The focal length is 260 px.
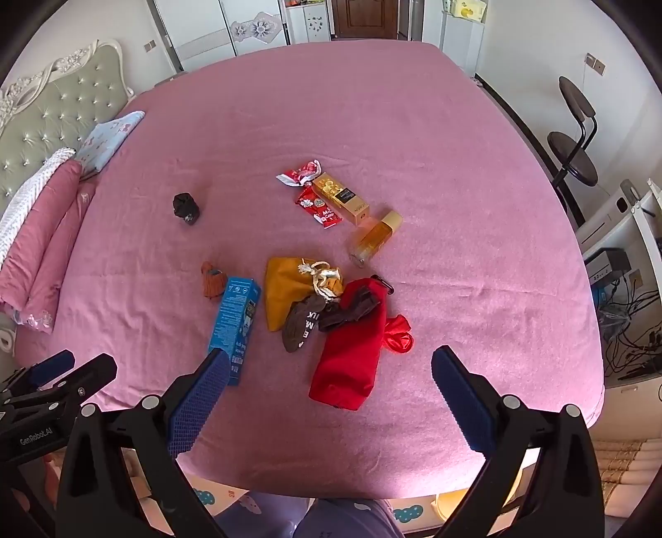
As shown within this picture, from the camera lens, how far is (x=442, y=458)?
28.4 centimetres

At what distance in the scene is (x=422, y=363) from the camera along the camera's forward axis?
356mm

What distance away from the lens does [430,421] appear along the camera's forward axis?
315mm

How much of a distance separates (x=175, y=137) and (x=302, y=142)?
1.778 ft

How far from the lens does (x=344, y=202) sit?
447mm

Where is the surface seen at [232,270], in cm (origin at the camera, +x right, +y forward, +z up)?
(-18.5, 45.8, 1.5)

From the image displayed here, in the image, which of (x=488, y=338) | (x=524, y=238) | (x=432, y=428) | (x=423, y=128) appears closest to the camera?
(x=432, y=428)

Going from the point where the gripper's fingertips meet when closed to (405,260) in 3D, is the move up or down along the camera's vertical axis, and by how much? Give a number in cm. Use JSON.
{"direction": "up", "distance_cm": 6.8}

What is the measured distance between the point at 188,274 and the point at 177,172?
371 mm

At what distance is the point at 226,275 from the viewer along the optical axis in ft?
1.492

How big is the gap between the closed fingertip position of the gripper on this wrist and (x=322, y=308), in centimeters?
26.1

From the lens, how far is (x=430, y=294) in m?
0.399

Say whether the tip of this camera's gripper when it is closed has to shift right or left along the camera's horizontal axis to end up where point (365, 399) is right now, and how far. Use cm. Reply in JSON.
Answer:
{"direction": "right", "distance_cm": 5.2}

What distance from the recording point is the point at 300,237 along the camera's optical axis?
0.469 m

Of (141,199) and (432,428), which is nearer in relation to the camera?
(432,428)

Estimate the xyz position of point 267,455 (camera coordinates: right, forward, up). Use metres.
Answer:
(-0.097, 0.316, -0.276)

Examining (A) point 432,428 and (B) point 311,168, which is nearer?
(A) point 432,428

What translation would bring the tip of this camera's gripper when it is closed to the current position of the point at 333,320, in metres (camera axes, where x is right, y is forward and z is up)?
(0.005, 0.245, -0.026)

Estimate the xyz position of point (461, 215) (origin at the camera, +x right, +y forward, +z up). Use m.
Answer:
(0.262, 0.449, 0.125)

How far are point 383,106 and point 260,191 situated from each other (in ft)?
1.507

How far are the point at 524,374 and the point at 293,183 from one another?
57.2 centimetres

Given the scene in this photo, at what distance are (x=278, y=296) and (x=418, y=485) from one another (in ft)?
1.262

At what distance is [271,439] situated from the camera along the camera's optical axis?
0.329 m

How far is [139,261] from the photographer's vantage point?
509 mm

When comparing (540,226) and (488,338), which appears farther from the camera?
(540,226)

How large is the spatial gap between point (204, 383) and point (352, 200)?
0.416 metres

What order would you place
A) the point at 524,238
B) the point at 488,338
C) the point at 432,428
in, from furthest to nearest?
the point at 524,238 > the point at 488,338 > the point at 432,428
